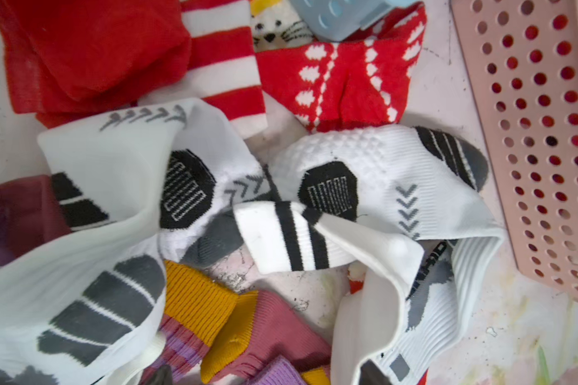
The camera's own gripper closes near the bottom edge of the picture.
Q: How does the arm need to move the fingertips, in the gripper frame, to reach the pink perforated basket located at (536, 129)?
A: 203 millimeters right; 50 millimeters up; 155 millimeters forward.
